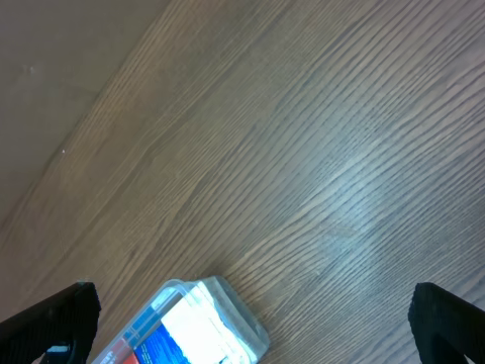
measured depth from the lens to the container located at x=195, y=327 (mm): 395
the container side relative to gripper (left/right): left
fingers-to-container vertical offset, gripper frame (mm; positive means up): -254
